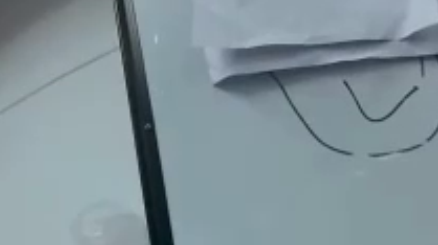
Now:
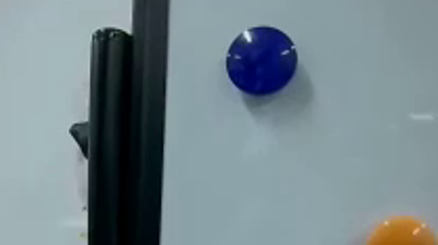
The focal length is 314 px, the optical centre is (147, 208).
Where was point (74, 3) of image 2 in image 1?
[51, 143]
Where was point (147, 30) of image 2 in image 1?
out of view
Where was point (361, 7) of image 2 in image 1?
[290, 239]
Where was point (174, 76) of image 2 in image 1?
out of view
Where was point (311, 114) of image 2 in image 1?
out of view
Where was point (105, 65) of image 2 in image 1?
out of view
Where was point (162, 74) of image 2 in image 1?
out of view
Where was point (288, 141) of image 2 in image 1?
out of view
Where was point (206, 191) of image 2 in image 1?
out of view
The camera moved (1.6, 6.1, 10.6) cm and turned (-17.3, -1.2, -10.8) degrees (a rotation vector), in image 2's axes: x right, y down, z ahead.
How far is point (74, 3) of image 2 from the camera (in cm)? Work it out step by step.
Same point in image 1: (51, 143)
Lens distortion: too large to triangulate
Depth ≈ 131.3 cm
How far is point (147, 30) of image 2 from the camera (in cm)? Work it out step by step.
Same point in image 1: out of view, so can't triangulate
Depth ≈ 14.7 cm
